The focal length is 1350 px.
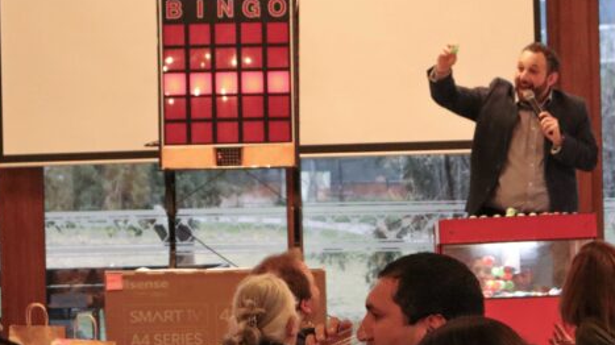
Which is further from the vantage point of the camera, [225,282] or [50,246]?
[50,246]

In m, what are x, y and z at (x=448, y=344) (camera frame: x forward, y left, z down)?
(2.24, -0.23, 0.29)

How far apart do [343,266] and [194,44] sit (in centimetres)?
150

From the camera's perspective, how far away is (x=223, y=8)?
6710 millimetres

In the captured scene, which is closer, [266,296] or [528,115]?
[266,296]

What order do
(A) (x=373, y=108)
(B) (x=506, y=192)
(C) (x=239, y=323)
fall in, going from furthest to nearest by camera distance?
(A) (x=373, y=108) > (B) (x=506, y=192) > (C) (x=239, y=323)

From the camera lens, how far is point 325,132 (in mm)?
7046

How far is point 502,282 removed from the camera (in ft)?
17.6

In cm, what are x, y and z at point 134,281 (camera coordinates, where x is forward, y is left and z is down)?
(635, 81, 51)

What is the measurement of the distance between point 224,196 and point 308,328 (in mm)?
3029

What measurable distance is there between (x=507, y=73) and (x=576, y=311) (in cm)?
288

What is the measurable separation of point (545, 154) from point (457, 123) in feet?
3.88

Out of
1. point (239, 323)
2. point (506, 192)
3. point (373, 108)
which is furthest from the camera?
point (373, 108)

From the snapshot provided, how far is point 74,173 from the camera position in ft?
24.6

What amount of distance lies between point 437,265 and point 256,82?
3.86m

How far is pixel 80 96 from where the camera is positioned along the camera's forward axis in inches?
283

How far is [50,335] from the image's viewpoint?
19.9ft

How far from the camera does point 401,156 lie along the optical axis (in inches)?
285

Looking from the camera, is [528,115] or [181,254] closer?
[528,115]

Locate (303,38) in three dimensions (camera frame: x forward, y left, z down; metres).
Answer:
(7.09, 0.02, -0.70)

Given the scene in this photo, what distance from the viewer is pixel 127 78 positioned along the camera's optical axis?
7170 millimetres

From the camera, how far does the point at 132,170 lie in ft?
24.4

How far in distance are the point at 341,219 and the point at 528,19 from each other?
4.85 ft
